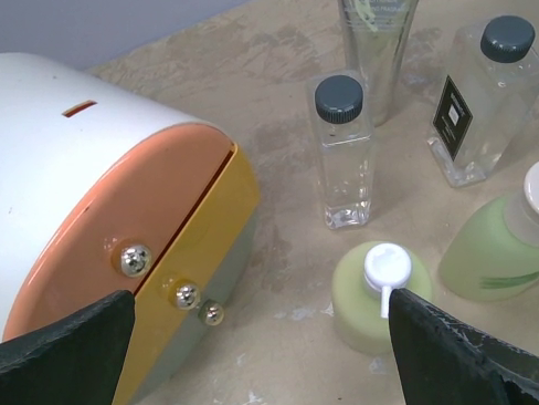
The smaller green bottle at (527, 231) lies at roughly 28.5 centimeters from the camera.
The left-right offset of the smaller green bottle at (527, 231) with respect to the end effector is 17.2 centimeters right.
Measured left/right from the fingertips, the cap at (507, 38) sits 17.5 centimeters right.
